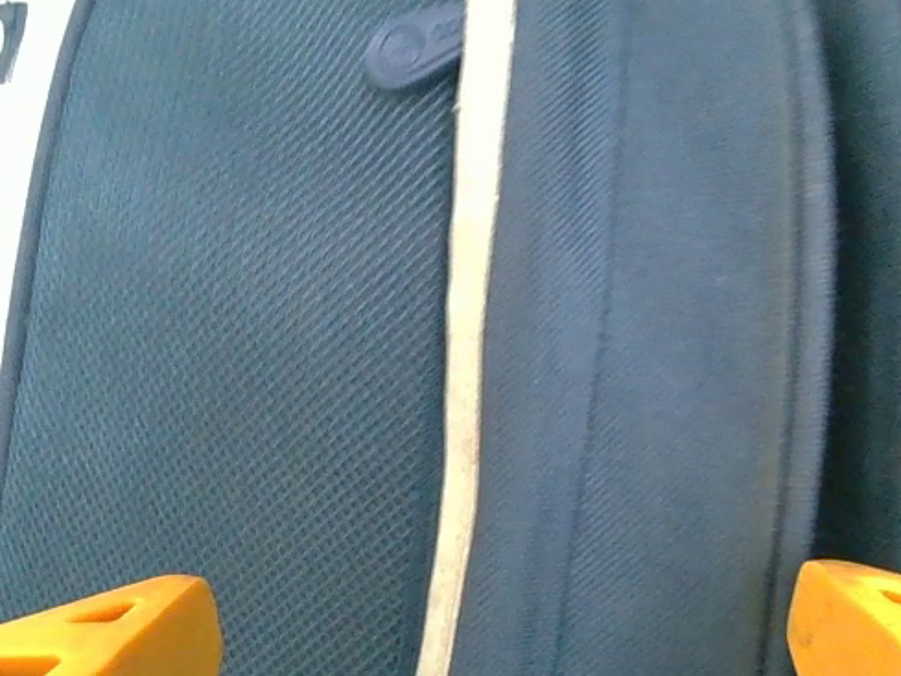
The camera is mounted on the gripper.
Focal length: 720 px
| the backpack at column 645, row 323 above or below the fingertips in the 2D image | above |
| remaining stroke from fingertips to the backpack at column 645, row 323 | 2.9 cm |
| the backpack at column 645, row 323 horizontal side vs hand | right |
